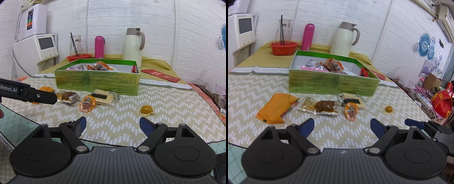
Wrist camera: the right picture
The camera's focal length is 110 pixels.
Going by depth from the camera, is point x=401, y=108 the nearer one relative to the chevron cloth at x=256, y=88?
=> no
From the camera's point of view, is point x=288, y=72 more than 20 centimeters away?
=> yes
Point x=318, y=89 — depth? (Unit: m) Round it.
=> roughly 0.29 meters
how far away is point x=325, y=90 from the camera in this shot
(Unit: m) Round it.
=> roughly 0.30 meters
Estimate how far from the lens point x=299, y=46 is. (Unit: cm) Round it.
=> roughly 63 centimeters
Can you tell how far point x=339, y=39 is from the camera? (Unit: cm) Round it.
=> roughly 61 centimeters
